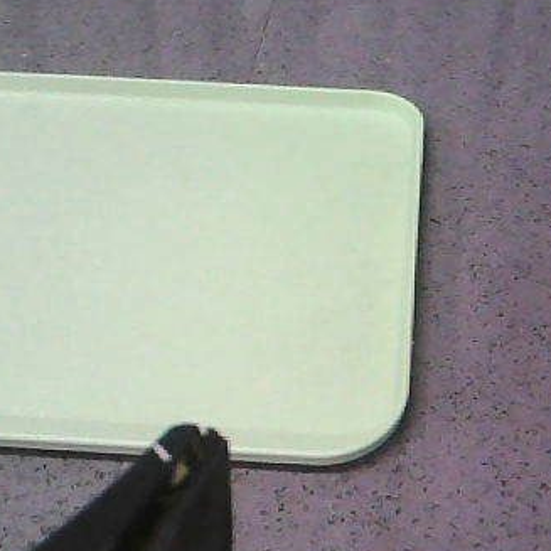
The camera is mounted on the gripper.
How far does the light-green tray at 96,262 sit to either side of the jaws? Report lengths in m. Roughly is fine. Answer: left 0.14 m
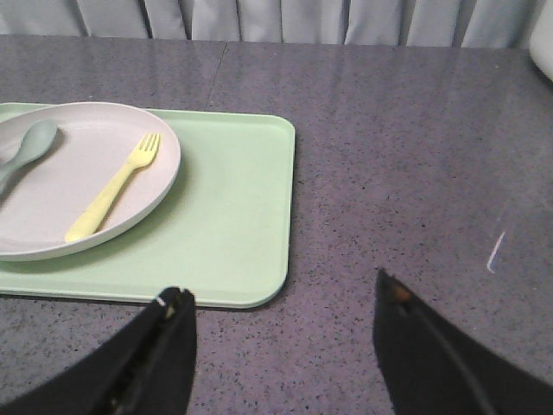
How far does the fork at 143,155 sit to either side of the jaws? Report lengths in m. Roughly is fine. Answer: left 0.15 m
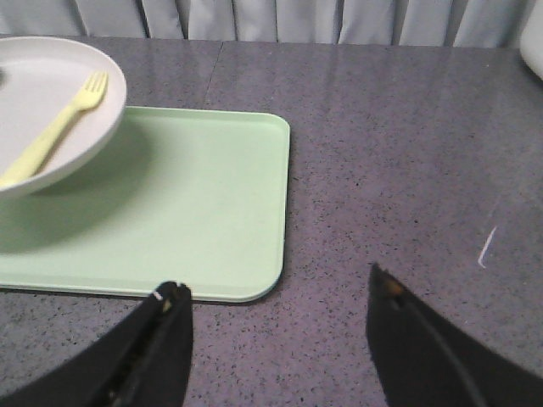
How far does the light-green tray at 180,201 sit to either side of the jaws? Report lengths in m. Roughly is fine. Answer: left 0.09 m
